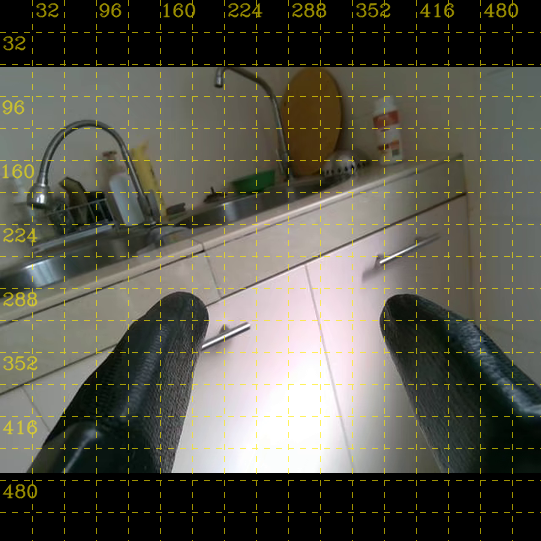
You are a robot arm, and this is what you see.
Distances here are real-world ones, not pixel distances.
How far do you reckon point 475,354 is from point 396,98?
81.1 centimeters

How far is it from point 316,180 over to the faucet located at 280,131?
24.3 centimeters

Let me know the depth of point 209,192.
100.7 centimeters

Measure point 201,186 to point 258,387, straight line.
65.4 centimeters

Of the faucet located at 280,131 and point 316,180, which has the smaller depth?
point 316,180

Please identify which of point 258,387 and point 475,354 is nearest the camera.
point 475,354

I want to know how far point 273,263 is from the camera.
50.3 centimeters

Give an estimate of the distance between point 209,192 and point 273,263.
58.0 centimeters

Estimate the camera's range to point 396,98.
74.0 centimeters

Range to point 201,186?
99.4 centimeters

